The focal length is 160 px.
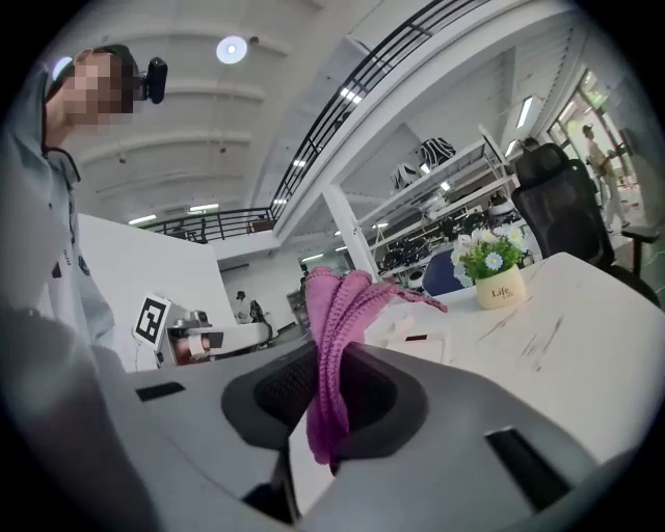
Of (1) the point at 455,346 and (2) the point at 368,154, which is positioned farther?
(2) the point at 368,154

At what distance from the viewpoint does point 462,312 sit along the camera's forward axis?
332 mm

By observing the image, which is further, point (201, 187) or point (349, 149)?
point (201, 187)

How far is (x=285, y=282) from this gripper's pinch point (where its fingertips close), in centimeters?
527.2

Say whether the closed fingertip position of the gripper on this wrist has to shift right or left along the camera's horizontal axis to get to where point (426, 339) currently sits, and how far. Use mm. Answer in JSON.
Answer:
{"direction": "right", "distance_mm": 161}

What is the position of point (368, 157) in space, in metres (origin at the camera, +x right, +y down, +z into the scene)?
(0.643, -1.803, 2.332)

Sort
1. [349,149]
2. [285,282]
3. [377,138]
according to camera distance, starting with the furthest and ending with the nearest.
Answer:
[285,282]
[349,149]
[377,138]

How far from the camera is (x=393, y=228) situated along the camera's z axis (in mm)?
6655

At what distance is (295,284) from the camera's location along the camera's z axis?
17.386 feet

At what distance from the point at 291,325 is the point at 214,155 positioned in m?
5.894

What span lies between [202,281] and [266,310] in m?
3.009

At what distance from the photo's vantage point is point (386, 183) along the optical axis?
3516mm

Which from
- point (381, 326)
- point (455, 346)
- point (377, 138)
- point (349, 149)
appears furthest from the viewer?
point (349, 149)

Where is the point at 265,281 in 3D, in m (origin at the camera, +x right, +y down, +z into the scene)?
(-2.071, 0.561, 4.774)

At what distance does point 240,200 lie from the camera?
5.765 m

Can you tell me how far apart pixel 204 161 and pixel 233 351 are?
236.33 inches

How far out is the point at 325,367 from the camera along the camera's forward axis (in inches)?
3.38

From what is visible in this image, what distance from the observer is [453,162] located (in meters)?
1.181

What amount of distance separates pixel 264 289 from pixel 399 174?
180.99 inches

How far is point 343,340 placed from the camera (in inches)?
3.55

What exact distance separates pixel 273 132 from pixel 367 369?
4.859 meters

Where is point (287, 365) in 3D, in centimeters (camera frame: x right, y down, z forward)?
(-2.1, 5.0, 6.8)

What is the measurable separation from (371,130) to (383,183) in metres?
2.110

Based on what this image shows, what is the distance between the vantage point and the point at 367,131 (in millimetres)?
1602

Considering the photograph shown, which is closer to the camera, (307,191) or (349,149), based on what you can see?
(349,149)

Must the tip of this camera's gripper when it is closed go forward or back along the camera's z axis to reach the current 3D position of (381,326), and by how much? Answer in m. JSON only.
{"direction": "forward", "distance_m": 0.413}

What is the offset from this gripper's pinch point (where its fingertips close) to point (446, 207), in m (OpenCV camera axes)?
(1.218, -0.642, 1.267)
